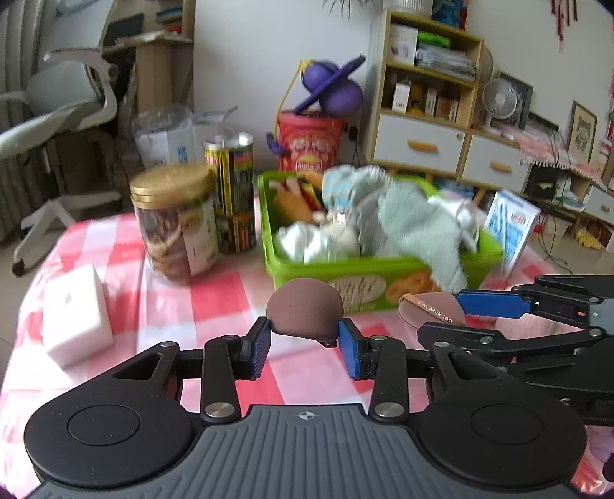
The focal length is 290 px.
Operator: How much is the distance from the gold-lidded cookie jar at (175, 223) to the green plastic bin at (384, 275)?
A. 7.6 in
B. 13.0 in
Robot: A
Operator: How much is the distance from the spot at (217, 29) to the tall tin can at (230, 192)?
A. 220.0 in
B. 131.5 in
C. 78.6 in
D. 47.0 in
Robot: D
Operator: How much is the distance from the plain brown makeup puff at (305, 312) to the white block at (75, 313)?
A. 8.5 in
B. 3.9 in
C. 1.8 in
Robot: A
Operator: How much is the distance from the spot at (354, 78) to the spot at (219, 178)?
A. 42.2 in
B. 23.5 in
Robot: A
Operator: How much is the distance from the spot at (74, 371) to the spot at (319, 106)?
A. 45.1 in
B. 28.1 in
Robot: A
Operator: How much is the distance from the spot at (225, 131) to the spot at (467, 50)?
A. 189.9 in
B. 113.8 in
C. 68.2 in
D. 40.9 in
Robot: D
